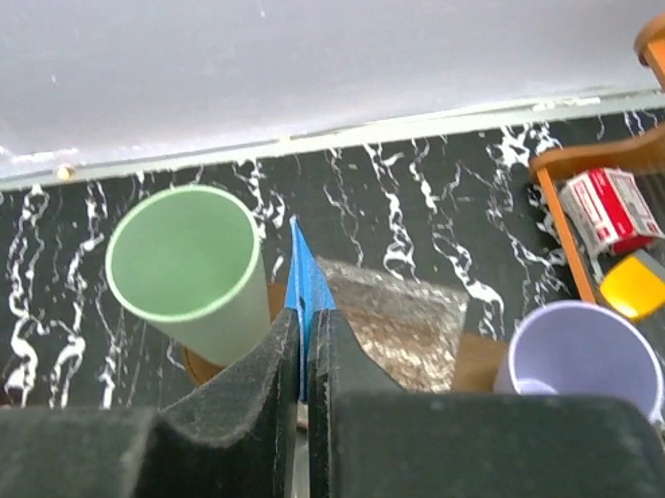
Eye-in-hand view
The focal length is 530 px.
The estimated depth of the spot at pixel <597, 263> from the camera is 44.2 centimetres.
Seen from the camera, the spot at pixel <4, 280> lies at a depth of 47.6 centimetres.
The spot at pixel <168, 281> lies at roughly 35.7 centimetres from the camera.
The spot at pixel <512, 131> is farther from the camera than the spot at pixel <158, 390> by 10.7 centimetres.
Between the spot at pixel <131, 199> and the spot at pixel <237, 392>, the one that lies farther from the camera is the spot at pixel <131, 199>.
